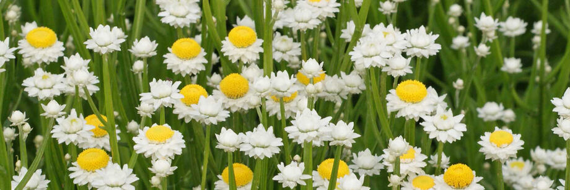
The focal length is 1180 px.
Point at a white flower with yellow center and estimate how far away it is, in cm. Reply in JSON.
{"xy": [412, 99], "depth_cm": 41.3}
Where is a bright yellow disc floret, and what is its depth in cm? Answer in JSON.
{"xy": [328, 169], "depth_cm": 40.6}
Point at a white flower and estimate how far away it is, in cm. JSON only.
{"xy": [261, 142], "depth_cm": 38.3}
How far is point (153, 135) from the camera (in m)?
0.392
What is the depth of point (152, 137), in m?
0.392
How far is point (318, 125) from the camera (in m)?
0.373
